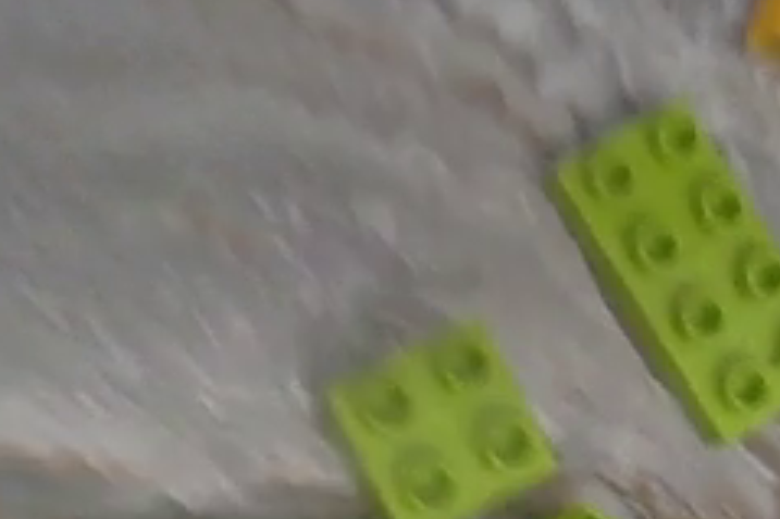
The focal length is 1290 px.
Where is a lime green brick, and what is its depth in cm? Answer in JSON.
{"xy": [709, 298], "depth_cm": 24.8}
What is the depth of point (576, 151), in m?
0.26
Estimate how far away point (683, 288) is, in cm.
25.1
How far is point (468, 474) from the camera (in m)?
0.23
